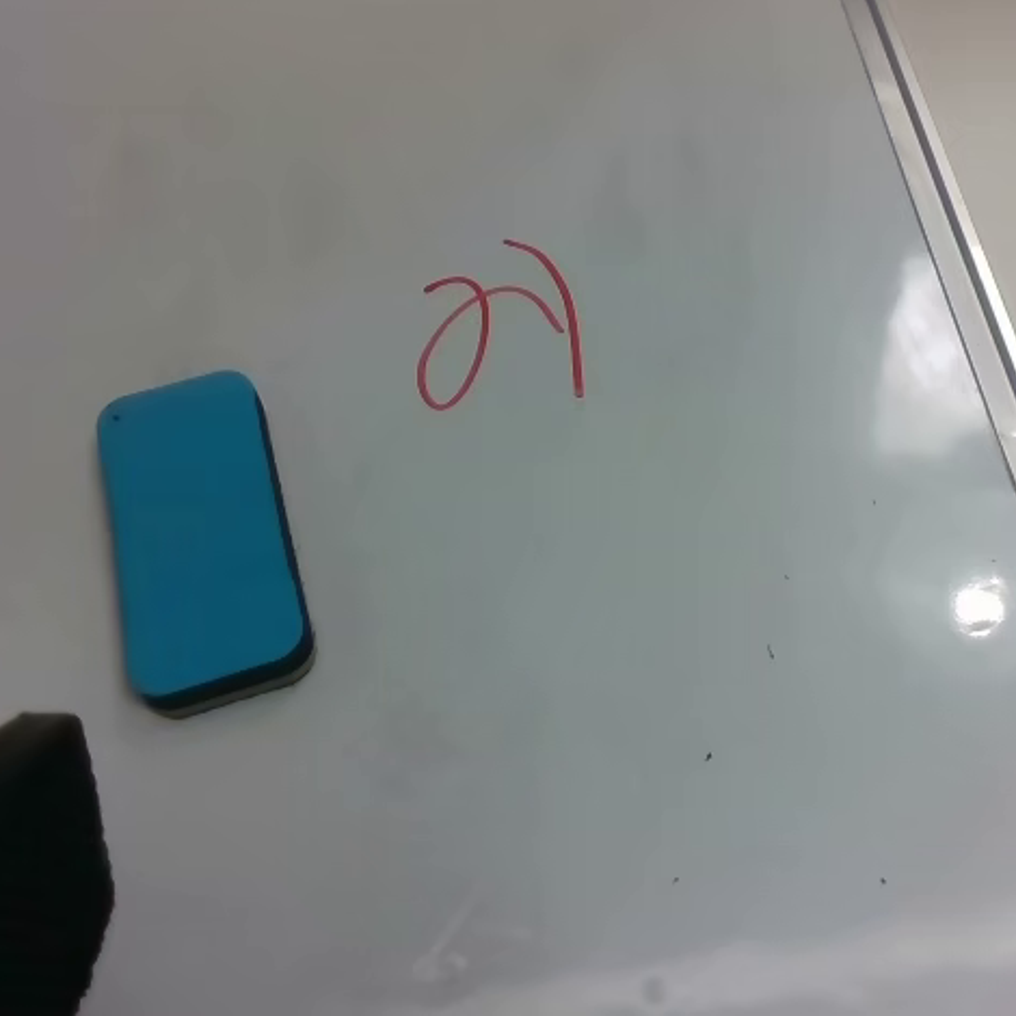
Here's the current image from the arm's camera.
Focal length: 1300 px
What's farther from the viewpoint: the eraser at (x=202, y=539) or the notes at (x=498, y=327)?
notes
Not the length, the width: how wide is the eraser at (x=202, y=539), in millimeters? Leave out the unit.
52
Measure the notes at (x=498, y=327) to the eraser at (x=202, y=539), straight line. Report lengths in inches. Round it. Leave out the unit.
5
